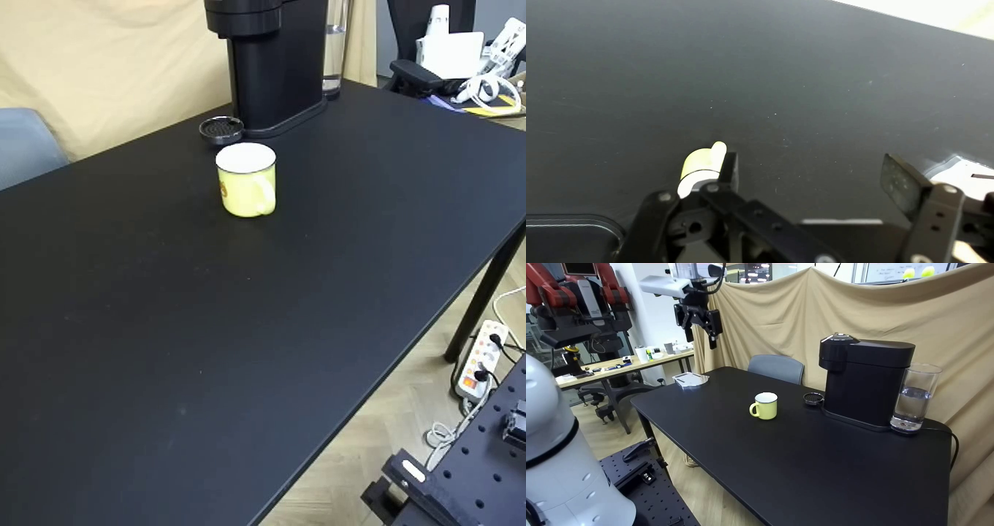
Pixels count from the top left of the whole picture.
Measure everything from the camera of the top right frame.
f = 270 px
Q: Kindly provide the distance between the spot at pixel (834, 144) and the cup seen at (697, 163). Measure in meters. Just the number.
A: 0.28
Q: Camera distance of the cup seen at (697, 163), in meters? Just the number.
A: 0.47
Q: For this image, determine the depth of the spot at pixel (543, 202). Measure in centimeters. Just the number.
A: 52
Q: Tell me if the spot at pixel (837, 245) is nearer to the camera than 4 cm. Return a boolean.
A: False
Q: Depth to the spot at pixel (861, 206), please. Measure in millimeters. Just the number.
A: 669
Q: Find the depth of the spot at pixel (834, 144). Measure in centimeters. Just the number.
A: 57
